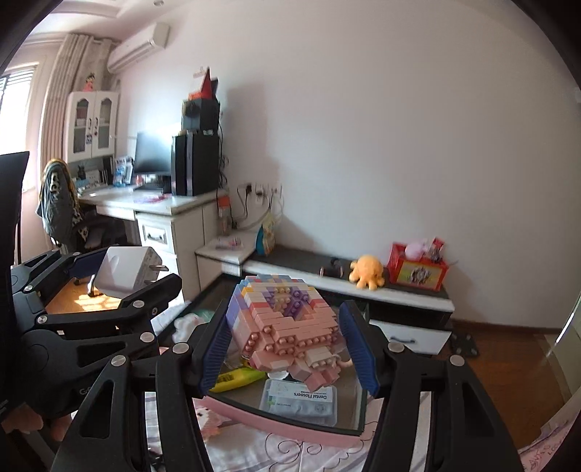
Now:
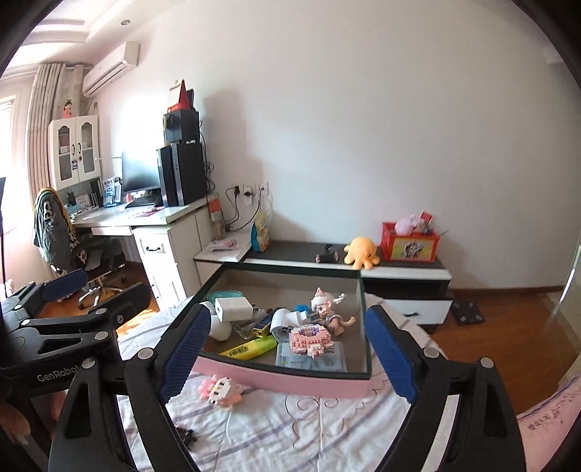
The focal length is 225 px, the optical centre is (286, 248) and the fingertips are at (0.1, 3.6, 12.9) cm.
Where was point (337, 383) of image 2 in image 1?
[325, 434]
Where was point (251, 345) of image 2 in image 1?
[237, 374]
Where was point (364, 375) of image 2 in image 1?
[355, 432]
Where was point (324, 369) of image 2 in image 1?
[313, 416]
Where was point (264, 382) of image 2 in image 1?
[245, 419]
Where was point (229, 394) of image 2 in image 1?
[206, 426]
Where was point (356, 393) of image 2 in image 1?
[343, 443]
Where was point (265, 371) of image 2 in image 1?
[247, 412]
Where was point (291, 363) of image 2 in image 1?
[278, 405]
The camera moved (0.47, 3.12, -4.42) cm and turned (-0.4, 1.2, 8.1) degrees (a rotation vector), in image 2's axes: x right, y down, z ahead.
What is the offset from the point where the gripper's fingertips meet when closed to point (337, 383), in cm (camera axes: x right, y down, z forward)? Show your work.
In image 1: (325, 434)
Lens distortion: too large to triangulate
Depth ≈ 21.5 cm
Right of the camera ≈ 5.8 cm
Down from the camera ≈ 15.2 cm
From the fingertips = (right, down, depth) − fingertips = (5.8, 15.2, 21.5) − (0.1, 3.6, 12.9) = (5.7, 11.6, 8.6) cm
Is that point where the fingertips would close? no
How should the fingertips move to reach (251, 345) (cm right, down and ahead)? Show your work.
In image 1: (237, 374)
Lens distortion: too large to triangulate
Depth ≈ 29.9 cm
Right of the camera ≈ -4.9 cm
Down from the camera ≈ 13.8 cm
From the fingertips = (right, down, depth) − fingertips = (-4.9, 13.8, 29.9) − (0.1, 3.6, 12.9) = (-5.0, 10.2, 17.0) cm
Is that point where the fingertips would close? no
